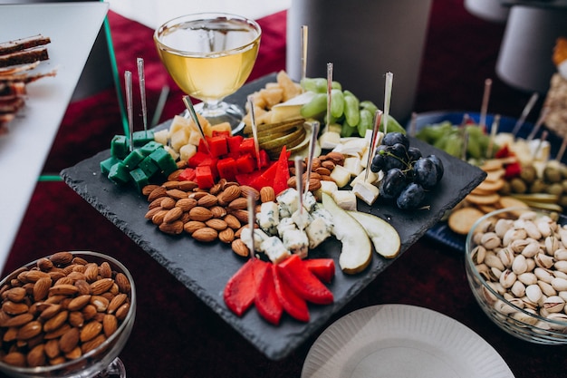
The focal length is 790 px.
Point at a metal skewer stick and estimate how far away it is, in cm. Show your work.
Pixel: (129, 107)
Edges: (128, 71), (131, 150)
Size in pixels = sqrt((131 - 128)**2 + (150 - 71)**2) = 79 px
Physical size ~ 7.2 cm
Depth = focal length * physical size / size in pixels = 790 * 7.2 / 79 = 72.0 cm
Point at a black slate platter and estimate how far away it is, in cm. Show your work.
Pixel: (224, 263)
Edges: (64, 179), (463, 198)
Size in pixels = sqrt((463 - 64)**2 + (198 - 179)**2) = 399 px
Physical size ~ 34.1 cm
Depth = focal length * physical size / size in pixels = 790 * 34.1 / 399 = 67.5 cm
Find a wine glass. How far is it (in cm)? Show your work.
Pixel: (210, 60)
Edges: (192, 14), (238, 130)
Size in pixels = sqrt((238 - 192)**2 + (130 - 14)**2) = 125 px
Physical size ~ 12.5 cm
Depth = focal length * physical size / size in pixels = 790 * 12.5 / 125 = 79.0 cm
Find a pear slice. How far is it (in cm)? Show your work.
Pixel: (349, 238)
Edges: (326, 193), (362, 270)
Size in pixels = sqrt((362 - 326)**2 + (270 - 193)**2) = 85 px
Physical size ~ 7.2 cm
Depth = focal length * physical size / size in pixels = 790 * 7.2 / 85 = 66.9 cm
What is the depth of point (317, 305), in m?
0.627
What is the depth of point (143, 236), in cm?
68.5
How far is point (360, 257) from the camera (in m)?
0.655
